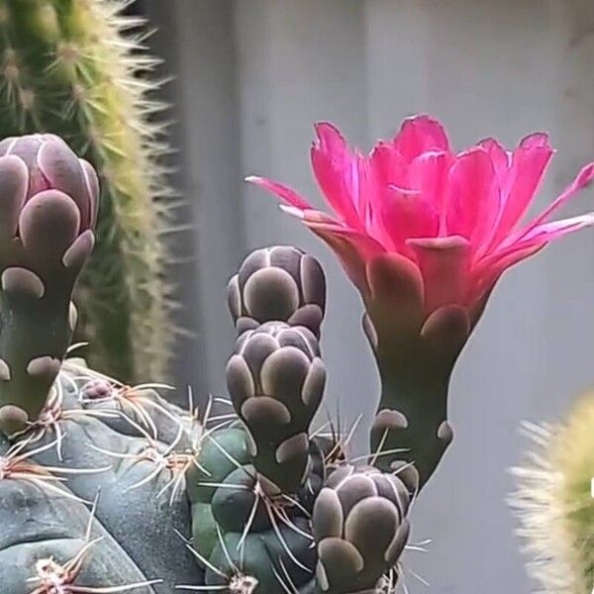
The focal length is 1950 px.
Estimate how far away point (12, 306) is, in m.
0.26
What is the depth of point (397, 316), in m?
0.26
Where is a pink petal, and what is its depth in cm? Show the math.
Position in the image: (523, 181)
Endpoints: (495, 245), (542, 133)
Apparent size = √((542 − 495)² + (245 − 133)²) = 121 px
Physical size ≈ 1.6 cm
Distance from the camera = focal length × physical size / apparent size = 1950 × 1.6 / 121 = 25.8 cm
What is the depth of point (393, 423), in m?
0.27
